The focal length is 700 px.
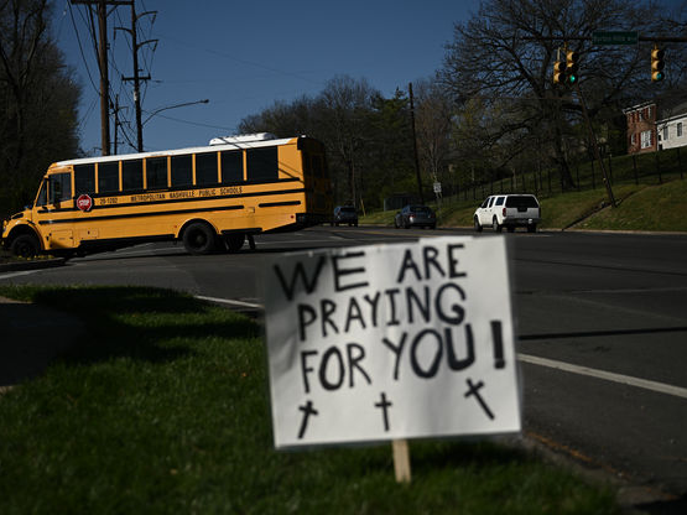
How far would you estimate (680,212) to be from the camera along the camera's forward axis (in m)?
31.0

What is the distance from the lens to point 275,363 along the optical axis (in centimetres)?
305

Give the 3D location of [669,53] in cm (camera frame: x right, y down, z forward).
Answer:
(1777, -1115, 3975)

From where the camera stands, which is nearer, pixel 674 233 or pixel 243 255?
pixel 243 255

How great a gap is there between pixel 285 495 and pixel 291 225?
1666 centimetres

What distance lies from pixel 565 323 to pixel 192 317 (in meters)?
3.94

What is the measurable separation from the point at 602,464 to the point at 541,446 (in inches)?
13.0

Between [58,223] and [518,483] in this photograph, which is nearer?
[518,483]

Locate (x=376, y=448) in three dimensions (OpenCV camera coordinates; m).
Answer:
(0.16, 0.95, 3.51)

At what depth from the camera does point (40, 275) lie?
14.4m

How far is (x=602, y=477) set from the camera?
3498 mm

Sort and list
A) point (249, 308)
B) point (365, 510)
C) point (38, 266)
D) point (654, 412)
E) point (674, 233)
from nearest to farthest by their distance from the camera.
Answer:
1. point (365, 510)
2. point (654, 412)
3. point (249, 308)
4. point (38, 266)
5. point (674, 233)

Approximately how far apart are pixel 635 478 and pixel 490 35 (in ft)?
141

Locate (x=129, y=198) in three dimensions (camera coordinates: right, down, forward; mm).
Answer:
(-6128, -1685, 19714)

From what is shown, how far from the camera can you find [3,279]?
1375 cm

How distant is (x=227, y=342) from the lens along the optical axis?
5.89 meters

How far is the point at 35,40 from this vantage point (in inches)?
1498

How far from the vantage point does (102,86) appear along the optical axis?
89.0 ft

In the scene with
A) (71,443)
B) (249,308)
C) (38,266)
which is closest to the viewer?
(71,443)

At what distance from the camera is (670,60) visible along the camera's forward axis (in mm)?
39621

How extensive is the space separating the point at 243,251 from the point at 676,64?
1206 inches

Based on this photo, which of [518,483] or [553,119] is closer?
[518,483]

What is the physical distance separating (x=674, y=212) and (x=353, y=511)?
32.0 meters
